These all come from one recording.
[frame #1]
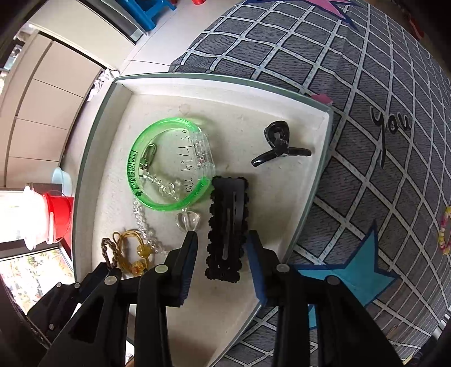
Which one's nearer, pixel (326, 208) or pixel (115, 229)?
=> Pixel (326, 208)
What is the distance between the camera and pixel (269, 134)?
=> Roughly 0.108 m
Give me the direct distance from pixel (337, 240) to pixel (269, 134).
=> Roughly 0.099 m
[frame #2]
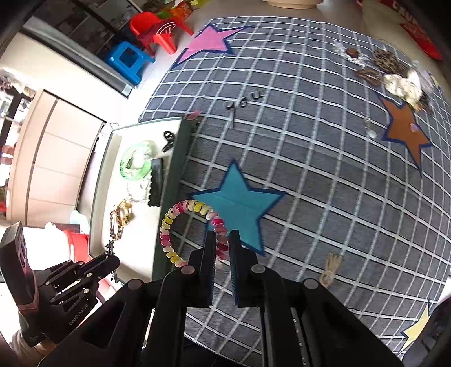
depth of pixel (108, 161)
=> Roughly 0.324 m
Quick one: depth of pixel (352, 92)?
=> Roughly 0.187 m
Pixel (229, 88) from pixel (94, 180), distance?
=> Roughly 1.539 m
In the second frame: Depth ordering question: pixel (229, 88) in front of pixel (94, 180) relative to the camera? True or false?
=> True
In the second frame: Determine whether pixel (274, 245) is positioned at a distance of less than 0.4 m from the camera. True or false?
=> True
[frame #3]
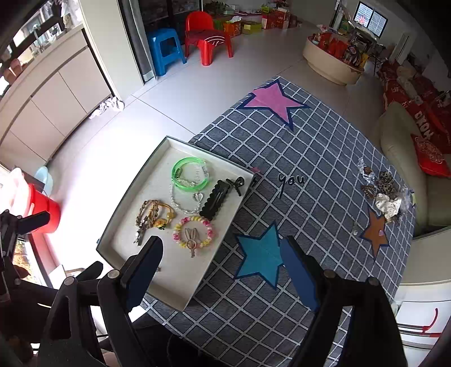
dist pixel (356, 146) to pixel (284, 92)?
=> Roughly 0.289 m
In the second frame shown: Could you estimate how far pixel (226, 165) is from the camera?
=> Roughly 0.243 m
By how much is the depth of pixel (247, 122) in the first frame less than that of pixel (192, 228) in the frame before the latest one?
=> 0.120 m
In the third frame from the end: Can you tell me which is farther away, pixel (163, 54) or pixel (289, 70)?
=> Pixel (163, 54)
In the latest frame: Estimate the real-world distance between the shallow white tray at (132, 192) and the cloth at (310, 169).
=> Roughly 0.399 m
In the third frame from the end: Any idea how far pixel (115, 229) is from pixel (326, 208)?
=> Roughly 0.206 m
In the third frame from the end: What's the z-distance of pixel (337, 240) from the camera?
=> Roughly 0.114 m
